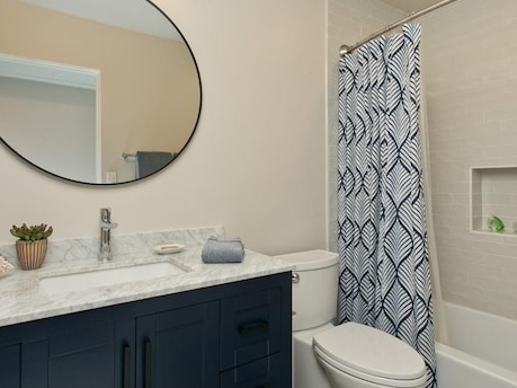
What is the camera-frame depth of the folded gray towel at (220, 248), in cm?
134.4
